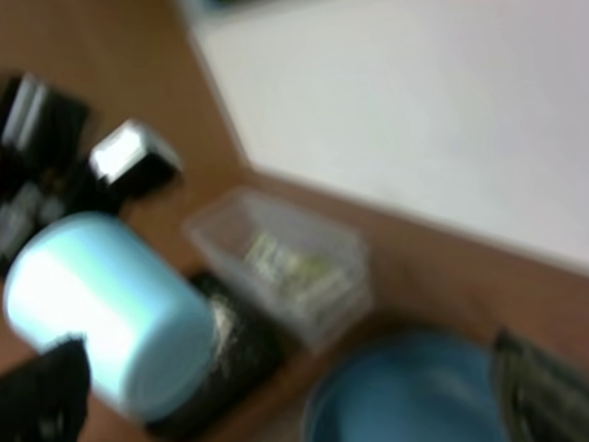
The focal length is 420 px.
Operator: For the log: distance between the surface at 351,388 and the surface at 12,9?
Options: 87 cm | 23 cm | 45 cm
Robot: 87 cm
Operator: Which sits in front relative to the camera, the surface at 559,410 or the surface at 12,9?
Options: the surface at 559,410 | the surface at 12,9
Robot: the surface at 559,410
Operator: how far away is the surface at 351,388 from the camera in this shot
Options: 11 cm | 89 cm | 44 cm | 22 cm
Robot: 44 cm
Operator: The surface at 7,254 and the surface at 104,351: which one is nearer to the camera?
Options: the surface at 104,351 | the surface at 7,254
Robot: the surface at 104,351
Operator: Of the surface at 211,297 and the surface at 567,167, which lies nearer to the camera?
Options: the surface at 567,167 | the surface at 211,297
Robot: the surface at 567,167
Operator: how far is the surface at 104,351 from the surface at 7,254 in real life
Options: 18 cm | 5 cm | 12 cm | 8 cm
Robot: 12 cm
